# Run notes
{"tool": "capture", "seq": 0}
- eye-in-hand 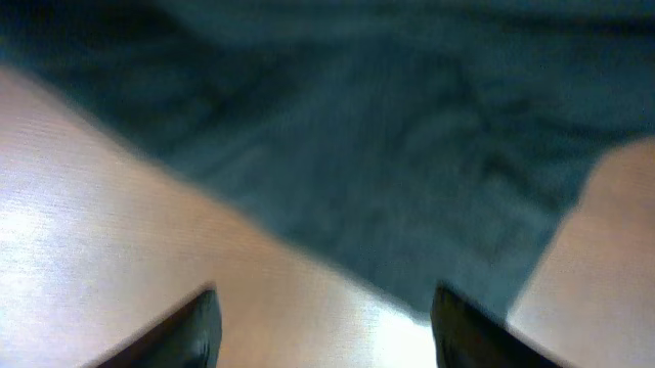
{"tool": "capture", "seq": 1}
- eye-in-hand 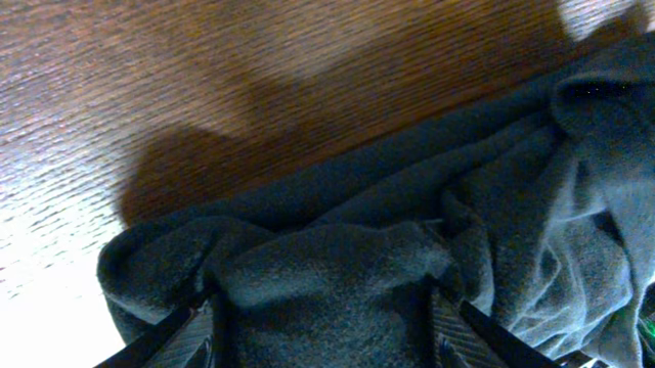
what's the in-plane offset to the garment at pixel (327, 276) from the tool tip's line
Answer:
Right 1 mm and up 16 mm.
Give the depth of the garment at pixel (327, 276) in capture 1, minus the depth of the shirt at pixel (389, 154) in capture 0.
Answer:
-79 mm.
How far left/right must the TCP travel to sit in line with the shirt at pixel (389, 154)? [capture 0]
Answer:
Right 30 mm.
